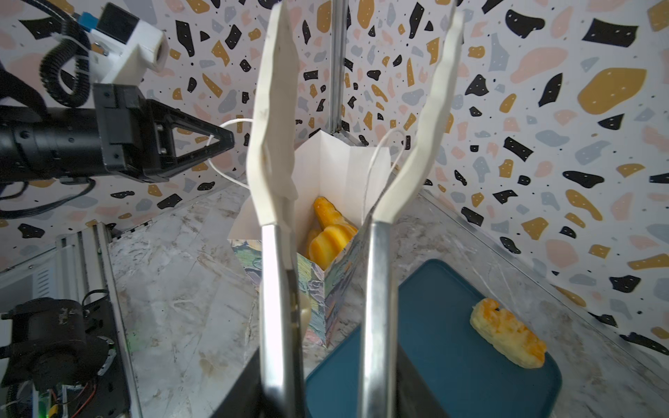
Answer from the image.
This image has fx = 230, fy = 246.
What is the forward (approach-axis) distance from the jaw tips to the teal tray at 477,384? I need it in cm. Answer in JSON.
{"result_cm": 16.4}
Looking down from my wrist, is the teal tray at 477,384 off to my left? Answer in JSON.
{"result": false}
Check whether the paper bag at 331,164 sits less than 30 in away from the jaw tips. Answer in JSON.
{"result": true}
